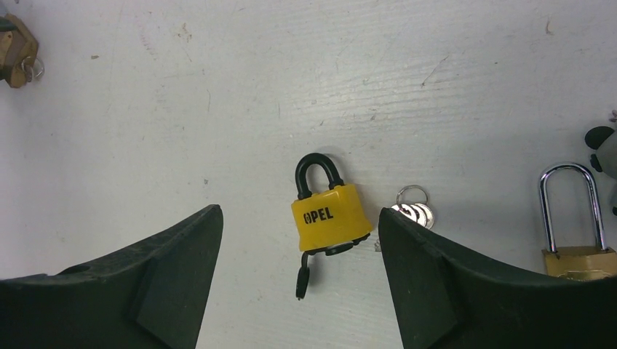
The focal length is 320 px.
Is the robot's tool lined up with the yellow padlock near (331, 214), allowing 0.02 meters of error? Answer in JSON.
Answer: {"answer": false}
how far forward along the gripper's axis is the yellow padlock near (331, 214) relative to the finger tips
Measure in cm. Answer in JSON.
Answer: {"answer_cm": 2.7}
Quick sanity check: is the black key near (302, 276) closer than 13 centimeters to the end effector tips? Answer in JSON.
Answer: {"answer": true}
